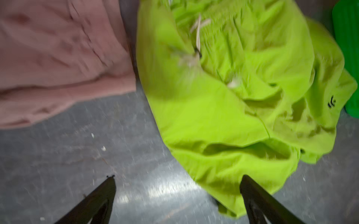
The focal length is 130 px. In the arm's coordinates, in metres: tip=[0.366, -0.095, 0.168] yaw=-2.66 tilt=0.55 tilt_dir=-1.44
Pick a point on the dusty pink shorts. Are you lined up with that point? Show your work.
Dusty pink shorts: at (58, 58)
Where the gripper would land: (159, 142)
Error right in the image ~ -0.142 m
Error up in the image ~ 0.123 m
Image right, in the arm's axes = (cos(yaw), sin(yaw)) = (cos(-2.66), sin(-2.66)) = (-0.886, -0.463)
Image up, in the arm's axes = (-sin(yaw), cos(yaw)) = (0.463, -0.886)
Move = error right * image right + error up * image up = -0.142 * (-0.886, -0.463) + 0.123 * (0.463, -0.886) = (0.183, -0.043) m
Target = tip + move = (0.366, -0.095) + (0.183, -0.043) = (0.549, -0.138) m
Length of the move = sqrt(0.183**2 + (-0.043)**2) = 0.188 m
Lined up (within 0.02 m)? 0.188 >= 0.02, so no
